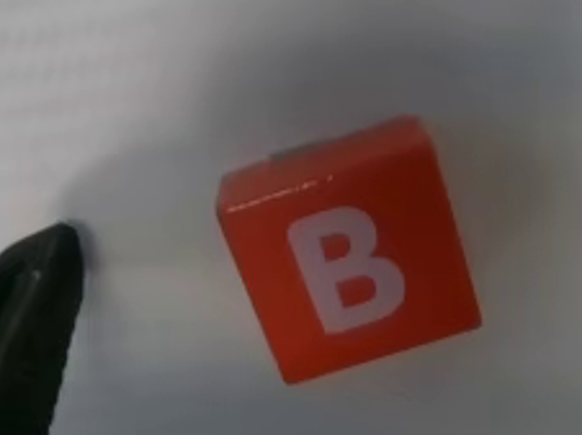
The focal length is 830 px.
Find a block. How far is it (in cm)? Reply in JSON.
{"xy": [338, 225], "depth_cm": 11.0}
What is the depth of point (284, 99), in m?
0.119
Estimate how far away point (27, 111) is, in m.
0.118
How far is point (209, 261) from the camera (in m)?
0.129
